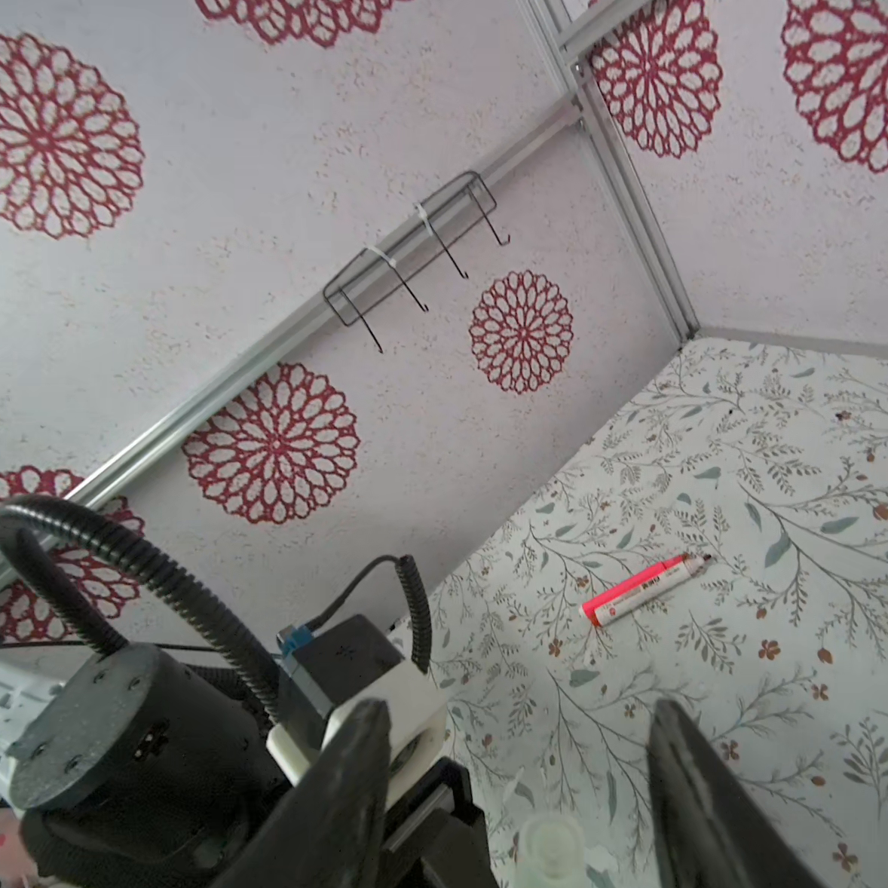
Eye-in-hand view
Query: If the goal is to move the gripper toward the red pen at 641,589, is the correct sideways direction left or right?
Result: Right.
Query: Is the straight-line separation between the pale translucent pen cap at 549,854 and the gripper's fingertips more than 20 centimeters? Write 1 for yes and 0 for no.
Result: 1
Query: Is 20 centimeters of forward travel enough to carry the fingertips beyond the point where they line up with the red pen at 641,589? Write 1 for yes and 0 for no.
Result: 0
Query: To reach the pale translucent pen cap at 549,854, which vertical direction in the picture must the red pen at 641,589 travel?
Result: Down.
